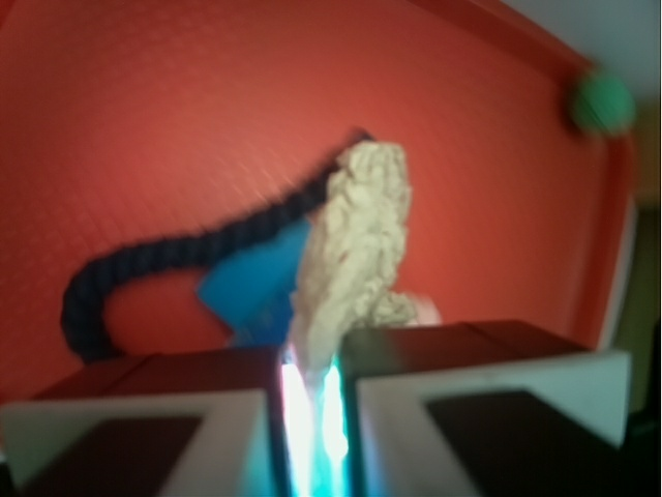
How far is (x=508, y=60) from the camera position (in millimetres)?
199

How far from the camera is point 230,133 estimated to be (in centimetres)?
16.5

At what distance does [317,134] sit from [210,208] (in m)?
0.07

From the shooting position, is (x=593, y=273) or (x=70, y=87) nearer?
(x=70, y=87)

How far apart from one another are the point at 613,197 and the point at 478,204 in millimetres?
115

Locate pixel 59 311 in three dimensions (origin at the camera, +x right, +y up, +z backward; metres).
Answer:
(-0.118, -0.027, -0.151)

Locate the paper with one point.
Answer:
(357, 238)

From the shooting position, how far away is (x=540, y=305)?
213mm

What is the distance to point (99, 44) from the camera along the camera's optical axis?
15.0 cm

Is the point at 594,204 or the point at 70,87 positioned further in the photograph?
the point at 594,204

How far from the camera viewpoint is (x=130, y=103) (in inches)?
6.09

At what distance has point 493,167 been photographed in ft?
0.66

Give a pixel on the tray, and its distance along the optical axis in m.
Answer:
(176, 124), 0.160 m

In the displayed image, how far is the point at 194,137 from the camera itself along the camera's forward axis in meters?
0.16

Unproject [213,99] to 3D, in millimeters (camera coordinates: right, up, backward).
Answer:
(-49, 74, -163)

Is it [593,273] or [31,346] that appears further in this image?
[593,273]

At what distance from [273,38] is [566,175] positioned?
20.0cm

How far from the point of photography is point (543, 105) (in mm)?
207

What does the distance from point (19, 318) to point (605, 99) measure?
0.35 metres
